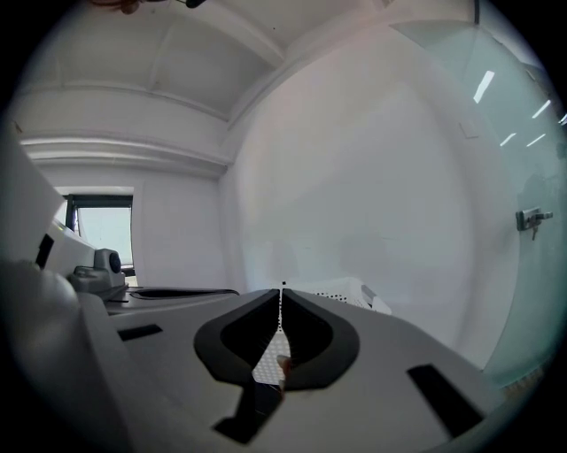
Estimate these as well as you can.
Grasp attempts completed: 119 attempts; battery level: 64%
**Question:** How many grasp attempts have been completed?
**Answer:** 119 grasp attempts have been completed.

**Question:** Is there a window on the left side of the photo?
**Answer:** Yes, there is a window with a dark frame on the left.

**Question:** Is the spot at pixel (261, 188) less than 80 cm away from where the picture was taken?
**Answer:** No

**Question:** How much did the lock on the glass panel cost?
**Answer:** I can't tell what the lock cost from a photo.

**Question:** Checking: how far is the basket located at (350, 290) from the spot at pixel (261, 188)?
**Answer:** About 98.3 cm, straight-line.

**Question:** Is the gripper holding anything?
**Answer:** I can't see it clearly holding anything, though a white surface with holes shows between its black jaws.

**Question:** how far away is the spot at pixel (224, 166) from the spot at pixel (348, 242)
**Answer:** That's roughly 166.8 cm.

